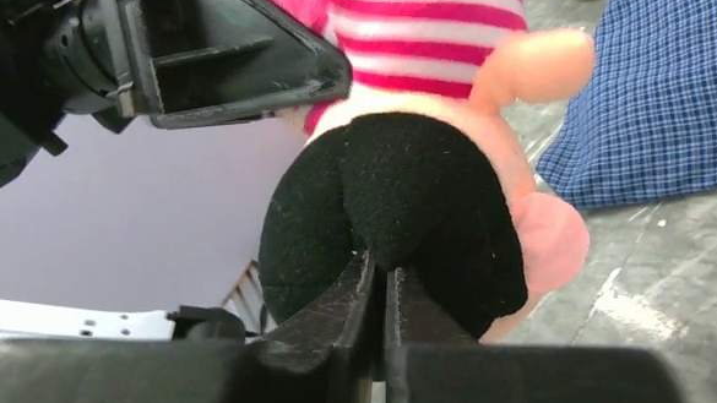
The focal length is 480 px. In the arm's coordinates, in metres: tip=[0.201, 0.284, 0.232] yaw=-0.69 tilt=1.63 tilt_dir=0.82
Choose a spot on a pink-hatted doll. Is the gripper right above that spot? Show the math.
Pink-hatted doll: pixel (409, 173)
Spot straight below the gripper: (384, 260)
Gap right in the picture ≈ 0.026 m
Gap up in the picture ≈ 0.008 m
Picture right, in the arm's axes = (cos(yaw), sin(yaw)) = (cos(-0.69), sin(-0.69)) = (0.771, -0.637)
Picture up, in the arm's axes = (-sin(yaw), cos(yaw)) = (0.637, 0.771)
Move = gap right × picture right + gap up × picture up = 0.026 × (0.771, -0.637) + 0.008 × (0.637, 0.771) = (0.025, -0.010) m
New position = tip + move = (0.201, 0.284) + (0.025, -0.010) = (0.226, 0.274) m
Length of the move = √(0.025² + (-0.010)²) = 0.027 m
Lined up (within 0.02 m)? 0.027 ≥ 0.02, so no
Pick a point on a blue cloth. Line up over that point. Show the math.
Blue cloth: pixel (679, 112)
Spot straight below the gripper: (384, 260)
Gap right in the picture ≈ 0.090 m
Gap up in the picture ≈ 0.179 m
Picture right, in the arm's axes = (cos(yaw), sin(yaw)) = (cos(-0.69), sin(-0.69)) = (0.771, -0.637)
Picture up, in the arm's axes = (-sin(yaw), cos(yaw)) = (0.637, 0.771)
Move = gap right × picture right + gap up × picture up = 0.090 × (0.771, -0.637) + 0.179 × (0.637, 0.771) = (0.183, 0.081) m
New position = tip + move = (0.201, 0.284) + (0.183, 0.081) = (0.384, 0.365) m
Length of the move = √(0.183² + 0.081²) = 0.200 m
Already lined up (within 0.02 m)? 0.200 ≥ 0.02, so no
